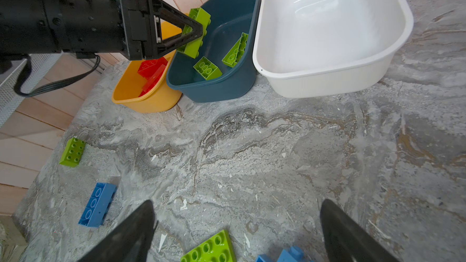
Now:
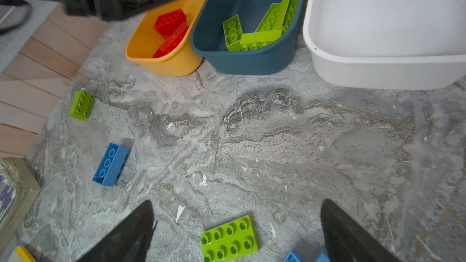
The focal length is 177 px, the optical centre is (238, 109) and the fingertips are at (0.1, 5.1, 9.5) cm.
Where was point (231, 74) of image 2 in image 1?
[206, 102]
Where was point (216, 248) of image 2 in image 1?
out of view
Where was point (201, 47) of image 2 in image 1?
[177, 83]
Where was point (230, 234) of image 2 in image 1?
[206, 251]
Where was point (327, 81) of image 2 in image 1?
[283, 96]
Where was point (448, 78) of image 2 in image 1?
[374, 77]
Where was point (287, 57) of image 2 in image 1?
[250, 81]
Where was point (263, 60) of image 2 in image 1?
[229, 85]
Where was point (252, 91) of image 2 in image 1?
[224, 114]
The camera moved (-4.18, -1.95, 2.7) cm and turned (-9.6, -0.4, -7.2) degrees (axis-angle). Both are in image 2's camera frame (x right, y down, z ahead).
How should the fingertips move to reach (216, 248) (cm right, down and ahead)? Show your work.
In image 1: out of view, so can't triangulate
Estimated depth ≈ 20.0 cm
Right of the camera ≈ -2.5 cm
Down from the camera ≈ 14.6 cm
From the fingertips = (right, down, depth) − fingertips = (-2.5, 14.6, 20.0) − (0.1, 5.1, 9.5) = (-2.6, 9.5, 10.5) cm
Is that point where the fingertips would close? no
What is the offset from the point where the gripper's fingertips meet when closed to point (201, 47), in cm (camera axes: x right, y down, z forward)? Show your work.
In image 1: (177, 83)
Lens distortion: small
Without the rotation = (177, 83) rotated by (9.6, 0.4, 7.2) degrees = (182, 44)
Parallax in x = 182 − 201 = -19 px
Pixels from centre = 182 − 238 = -56 px
Depth = (focal length × move right − pixels from centre × move ahead) ÷ parallax = (177 × (-4.18) − (-56) × 2.7) ÷ (-19) = (-739.86 − (-151.2)) ÷ (-19) = -588.66 ÷ (-19) = 31.0 cm
Right of the camera ≈ -6.4 cm
Down from the camera ≈ -10.2 cm
From the fingertips = (right, down, depth) − fingertips = (-6.4, -10.2, 31.0) − (0.1, 5.1, 9.5) = (-6.5, -15.3, 21.5) cm
Is that point where the fingertips would close? no
